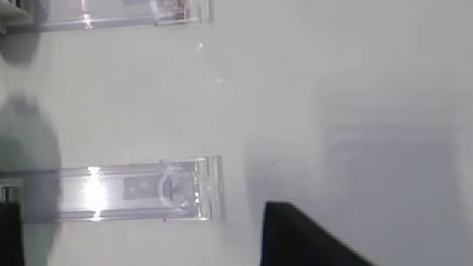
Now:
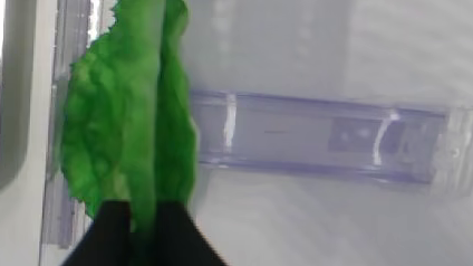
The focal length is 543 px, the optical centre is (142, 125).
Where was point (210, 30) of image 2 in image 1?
[36, 133]
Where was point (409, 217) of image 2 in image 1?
[193, 242]
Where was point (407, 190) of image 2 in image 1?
[186, 221]
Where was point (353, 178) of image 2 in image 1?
[146, 217]
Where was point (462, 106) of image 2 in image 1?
[205, 157]
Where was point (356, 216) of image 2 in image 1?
[155, 246]
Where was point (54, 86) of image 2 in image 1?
out of view
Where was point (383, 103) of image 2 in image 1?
[152, 162]
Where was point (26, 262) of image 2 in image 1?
out of view
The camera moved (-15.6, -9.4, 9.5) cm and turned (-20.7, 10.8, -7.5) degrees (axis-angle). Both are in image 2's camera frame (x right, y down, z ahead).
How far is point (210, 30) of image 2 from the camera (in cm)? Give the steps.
Same point in image 1: (36, 133)
Lens distortion: small
With the camera's turn undone = (36, 133) rotated by (20.7, -10.8, 7.5) degrees = (-74, -101)
Disparity in x = -74 - 210 = -284 px
Pixels from centre = -74 - 142 = -216 px
Depth = (focal length * move right - pixels from centre * move ahead) / disparity = (543 * (-15.6) - (-216) * 9.5) / (-284) = (-8470.8 - (-2052)) / (-284) = -6418.8 / (-284) = 22.6 cm
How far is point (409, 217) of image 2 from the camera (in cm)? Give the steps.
Same point in image 1: (193, 242)
Lens distortion: small
With the camera's turn undone = (193, 242) rotated by (20.7, -10.8, 7.5) degrees = (87, 42)
Disparity in x = 87 - 409 = -322 px
Pixels from centre = 87 - 142 = -55 px
Depth = (focal length * move right - pixels from centre * move ahead) / disparity = (543 * (-15.6) - (-55) * 9.5) / (-322) = (-8470.8 - (-522.5)) / (-322) = -7948.3 / (-322) = 24.7 cm
